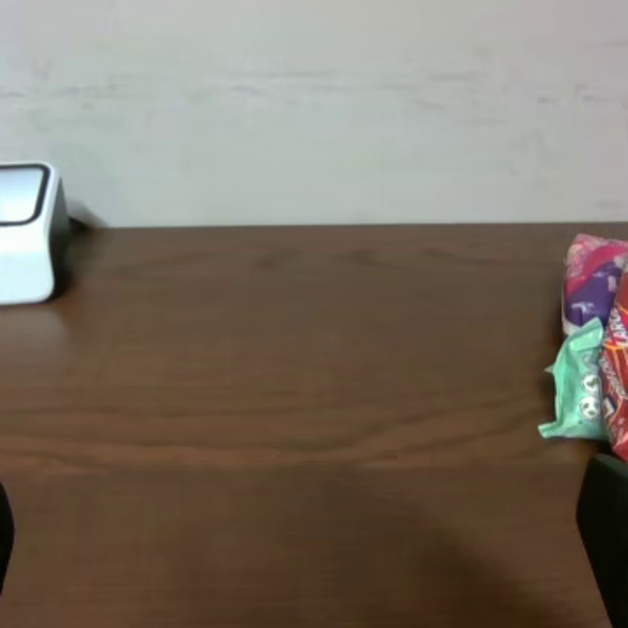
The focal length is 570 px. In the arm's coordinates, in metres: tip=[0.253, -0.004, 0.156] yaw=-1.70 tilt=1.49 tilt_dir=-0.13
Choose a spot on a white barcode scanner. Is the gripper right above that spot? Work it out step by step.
White barcode scanner: at (4, 229)
Spot straight below the gripper: below the image
Error right in the image ≈ -0.220 m
Error up in the image ≈ 0.354 m
Image right, in the arm's axes = (cos(yaw), sin(yaw)) = (cos(-1.70), sin(-1.70)) = (-0.129, -0.992)
Image up, in the arm's axes = (-sin(yaw), cos(yaw)) = (0.992, -0.129)
Move = error right × image right + error up × image up = -0.220 × (-0.129, -0.992) + 0.354 × (0.992, -0.129) = (0.380, 0.173) m
New position = tip + move = (0.253, -0.004) + (0.380, 0.173) = (0.633, 0.169) m
Distance to move = √(0.380² + 0.173²) = 0.418 m
Lined up (within 0.02 m)? 0.418 ≥ 0.02, so no
